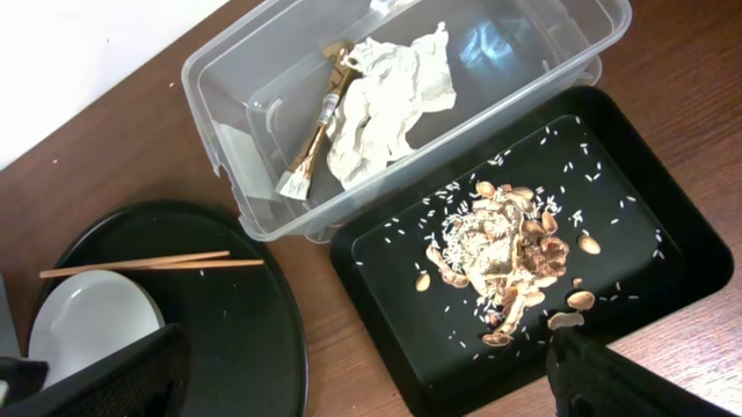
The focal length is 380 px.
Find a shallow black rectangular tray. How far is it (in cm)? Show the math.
Pixel: (455, 374)
Edge pixels: (370, 333), (669, 176)
Apparent span = sqrt((669 - 370)^2 + (333 - 176)^2) = 338 px
True span: about 27.7 cm
Distance from the camera = focal length * true span / apparent span = 380 * 27.7 / 338 = 31.1 cm
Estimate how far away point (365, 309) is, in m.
0.354
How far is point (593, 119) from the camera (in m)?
0.331
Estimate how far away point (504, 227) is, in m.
0.336
